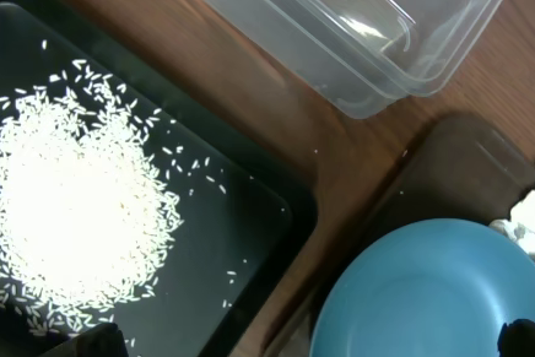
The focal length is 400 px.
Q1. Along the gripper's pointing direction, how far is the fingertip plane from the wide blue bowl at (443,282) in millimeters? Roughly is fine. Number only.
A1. 191

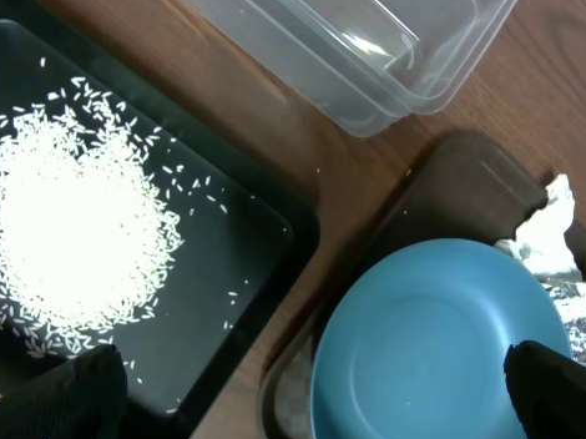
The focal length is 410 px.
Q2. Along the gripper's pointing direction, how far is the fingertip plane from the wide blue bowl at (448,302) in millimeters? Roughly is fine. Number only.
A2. 192

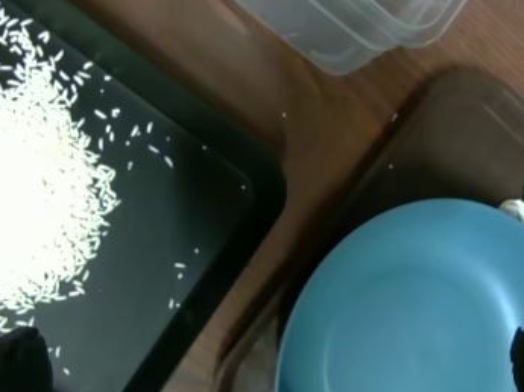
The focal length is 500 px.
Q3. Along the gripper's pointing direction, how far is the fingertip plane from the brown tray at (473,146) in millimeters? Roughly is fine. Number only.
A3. 252

